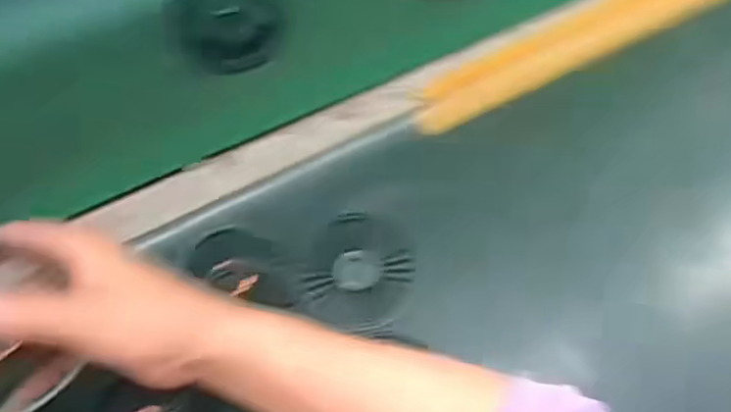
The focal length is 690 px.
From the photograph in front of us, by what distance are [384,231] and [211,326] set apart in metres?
0.199

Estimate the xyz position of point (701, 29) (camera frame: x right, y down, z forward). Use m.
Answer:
(0.327, -0.171, 0.671)

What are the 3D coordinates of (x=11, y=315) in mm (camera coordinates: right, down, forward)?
(-160, 49, 311)

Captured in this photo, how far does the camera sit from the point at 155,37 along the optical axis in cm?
54.2

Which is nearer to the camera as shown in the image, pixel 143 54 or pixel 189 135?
pixel 143 54

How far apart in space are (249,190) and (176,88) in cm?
12.5

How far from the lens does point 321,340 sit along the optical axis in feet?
1.302

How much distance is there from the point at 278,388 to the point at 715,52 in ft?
1.781

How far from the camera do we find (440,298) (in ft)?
1.715

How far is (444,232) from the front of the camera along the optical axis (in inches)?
21.22

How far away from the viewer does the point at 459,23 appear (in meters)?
0.721

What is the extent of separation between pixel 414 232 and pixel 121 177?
23.5 centimetres

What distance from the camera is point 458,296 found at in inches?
20.76

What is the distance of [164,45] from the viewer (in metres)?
0.550

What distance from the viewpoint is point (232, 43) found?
0.596 m

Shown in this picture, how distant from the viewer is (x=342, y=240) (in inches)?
20.13

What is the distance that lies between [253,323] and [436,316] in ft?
0.608

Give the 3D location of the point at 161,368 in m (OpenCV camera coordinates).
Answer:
(-0.100, 0.079, 0.337)

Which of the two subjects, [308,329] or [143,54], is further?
[143,54]

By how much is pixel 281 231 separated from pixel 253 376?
0.488 feet

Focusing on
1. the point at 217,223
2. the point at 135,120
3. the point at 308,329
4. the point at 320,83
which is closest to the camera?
the point at 308,329

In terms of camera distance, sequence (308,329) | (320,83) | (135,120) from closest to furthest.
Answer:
(308,329), (135,120), (320,83)
